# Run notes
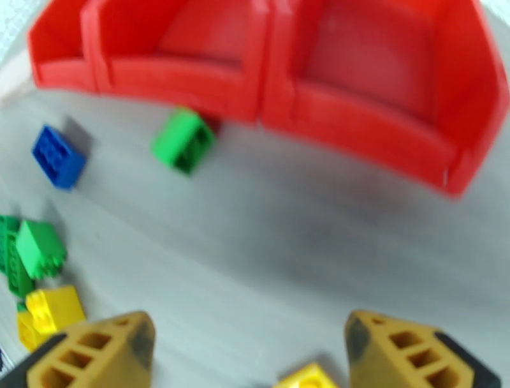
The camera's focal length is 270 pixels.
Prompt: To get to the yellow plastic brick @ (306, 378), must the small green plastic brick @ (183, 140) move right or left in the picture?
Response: Right.

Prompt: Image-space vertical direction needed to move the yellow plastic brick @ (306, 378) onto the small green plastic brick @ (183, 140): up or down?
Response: Up.

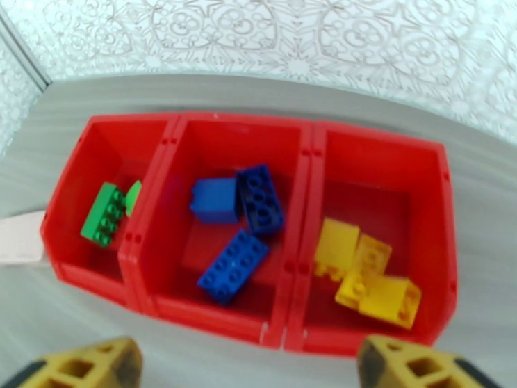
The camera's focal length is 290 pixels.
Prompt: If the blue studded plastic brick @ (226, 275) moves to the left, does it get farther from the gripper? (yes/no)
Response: Yes.

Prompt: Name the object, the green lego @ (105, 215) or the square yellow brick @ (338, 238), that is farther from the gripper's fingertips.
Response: The green lego.

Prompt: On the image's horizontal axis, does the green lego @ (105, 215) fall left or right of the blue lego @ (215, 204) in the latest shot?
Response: Left.

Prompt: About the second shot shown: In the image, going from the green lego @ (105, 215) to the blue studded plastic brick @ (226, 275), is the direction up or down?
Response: Down.

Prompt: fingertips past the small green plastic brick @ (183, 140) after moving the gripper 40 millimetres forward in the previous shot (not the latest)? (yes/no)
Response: No.

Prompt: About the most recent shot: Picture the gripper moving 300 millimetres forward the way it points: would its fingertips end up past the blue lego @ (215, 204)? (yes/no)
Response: Yes.

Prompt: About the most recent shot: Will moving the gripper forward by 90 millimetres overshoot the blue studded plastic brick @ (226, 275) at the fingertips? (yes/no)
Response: No.

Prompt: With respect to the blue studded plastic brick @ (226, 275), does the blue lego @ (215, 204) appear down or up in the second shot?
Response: Up.

